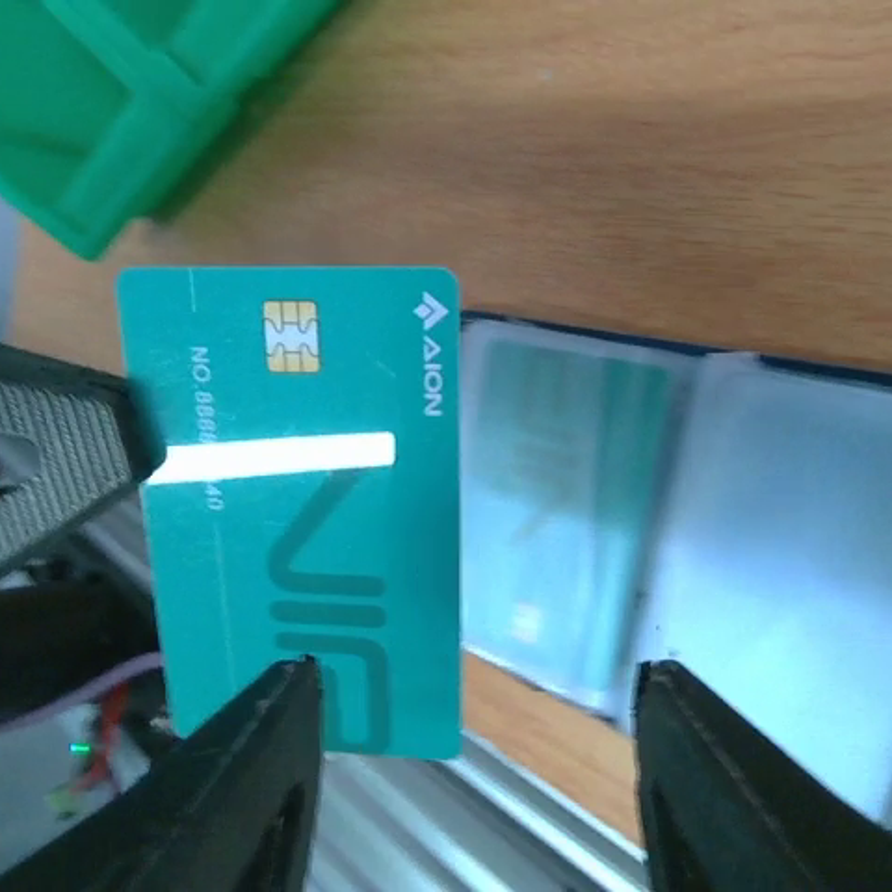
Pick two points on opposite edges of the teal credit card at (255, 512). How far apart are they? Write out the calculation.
True size ≈ 5.4 cm
Opposite edges: (145, 513), (457, 512)
Size in the image = √((457 - 145)² + (513 - 512)²) = 312 px
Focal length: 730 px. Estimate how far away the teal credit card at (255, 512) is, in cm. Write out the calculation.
Distance from the camera = focal length × true size / size in the image = 730 × 5.4 / 312 = 12.6 cm
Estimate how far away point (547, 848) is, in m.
0.22
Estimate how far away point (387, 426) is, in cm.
11.3
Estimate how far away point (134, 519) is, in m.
0.40
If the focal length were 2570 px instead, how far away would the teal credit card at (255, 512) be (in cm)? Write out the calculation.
Distance from the camera = focal length × true size / size in the image = 2570 × 5.4 / 312 = 44.5 cm
